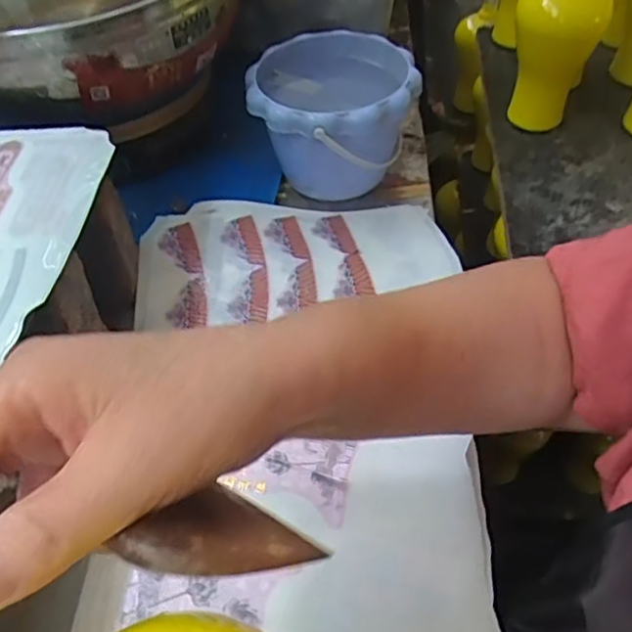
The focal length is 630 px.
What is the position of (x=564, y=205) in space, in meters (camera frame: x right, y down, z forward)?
(0.290, -0.129, 0.730)

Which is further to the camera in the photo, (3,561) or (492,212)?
(492,212)

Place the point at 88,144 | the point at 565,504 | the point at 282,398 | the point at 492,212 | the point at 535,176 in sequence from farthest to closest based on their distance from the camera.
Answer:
the point at 492,212
the point at 565,504
the point at 535,176
the point at 88,144
the point at 282,398

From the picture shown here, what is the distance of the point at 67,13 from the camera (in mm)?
609

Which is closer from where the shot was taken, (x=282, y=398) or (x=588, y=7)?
(x=282, y=398)

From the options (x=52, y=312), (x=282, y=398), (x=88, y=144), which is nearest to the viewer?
(x=282, y=398)

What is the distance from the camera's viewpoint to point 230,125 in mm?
707

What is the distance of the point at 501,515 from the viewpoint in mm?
1014

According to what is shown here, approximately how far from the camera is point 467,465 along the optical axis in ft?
1.391

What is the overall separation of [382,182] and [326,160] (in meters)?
0.104

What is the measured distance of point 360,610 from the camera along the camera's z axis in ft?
1.227

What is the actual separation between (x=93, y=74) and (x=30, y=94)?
0.054 meters

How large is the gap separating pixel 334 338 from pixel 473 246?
1051 mm

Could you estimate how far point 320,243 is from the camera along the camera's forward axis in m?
0.584

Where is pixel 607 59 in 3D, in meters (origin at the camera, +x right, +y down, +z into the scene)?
(0.450, -0.397, 0.966)

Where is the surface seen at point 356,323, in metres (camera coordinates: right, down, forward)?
(0.015, 0.003, 0.232)

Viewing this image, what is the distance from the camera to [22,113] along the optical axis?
528 mm

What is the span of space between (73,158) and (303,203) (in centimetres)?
23.0

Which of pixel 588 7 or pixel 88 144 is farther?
pixel 588 7

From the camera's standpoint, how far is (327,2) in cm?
77.0

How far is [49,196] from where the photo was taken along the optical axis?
44.2 cm

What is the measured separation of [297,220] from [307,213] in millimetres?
15

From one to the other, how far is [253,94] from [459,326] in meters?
0.357
